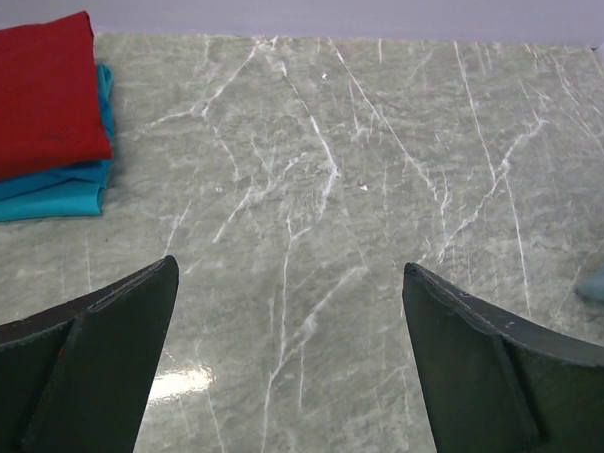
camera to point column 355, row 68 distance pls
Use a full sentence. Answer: The estimated depth of point column 355, row 68 from the camera is 59.8 cm.
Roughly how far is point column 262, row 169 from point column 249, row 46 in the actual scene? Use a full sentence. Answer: The segment joining point column 262, row 169 and point column 249, row 46 has a length of 22.5 cm.
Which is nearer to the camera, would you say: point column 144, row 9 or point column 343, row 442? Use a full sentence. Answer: In this photo, of point column 144, row 9 and point column 343, row 442, the one closer to the camera is point column 343, row 442.
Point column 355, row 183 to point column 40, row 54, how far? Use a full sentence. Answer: A straight line from point column 355, row 183 to point column 40, row 54 would be 37.1 cm long.
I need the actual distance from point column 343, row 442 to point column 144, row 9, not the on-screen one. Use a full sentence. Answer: Taking depth into account, point column 343, row 442 and point column 144, row 9 are 57.8 cm apart.
